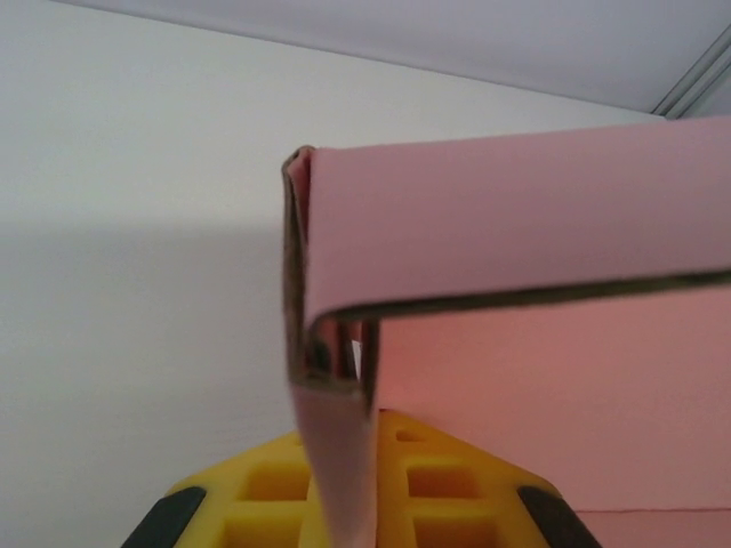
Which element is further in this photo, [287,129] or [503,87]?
[503,87]

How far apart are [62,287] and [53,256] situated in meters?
0.020

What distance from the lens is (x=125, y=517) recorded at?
0.168 meters

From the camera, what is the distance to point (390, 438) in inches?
3.13

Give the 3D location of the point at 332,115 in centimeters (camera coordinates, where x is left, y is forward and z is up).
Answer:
(2.5, 37.8, 13.4)

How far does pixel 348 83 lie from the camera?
419 millimetres

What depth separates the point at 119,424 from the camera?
18.6cm

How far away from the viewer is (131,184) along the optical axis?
26.6 centimetres

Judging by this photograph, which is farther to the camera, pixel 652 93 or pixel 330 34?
pixel 652 93

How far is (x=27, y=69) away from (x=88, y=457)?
269 mm

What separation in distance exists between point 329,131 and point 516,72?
348 millimetres

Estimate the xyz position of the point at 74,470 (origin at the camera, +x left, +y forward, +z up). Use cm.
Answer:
(11.1, 17.1, -7.6)

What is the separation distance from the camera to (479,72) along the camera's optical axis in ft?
1.847

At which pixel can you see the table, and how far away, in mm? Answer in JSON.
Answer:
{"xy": [137, 171], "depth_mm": 273}

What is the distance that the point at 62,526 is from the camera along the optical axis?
0.160m

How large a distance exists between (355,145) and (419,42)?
0.777ft

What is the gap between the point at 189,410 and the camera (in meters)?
0.198

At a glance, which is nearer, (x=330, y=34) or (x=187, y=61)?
(x=187, y=61)
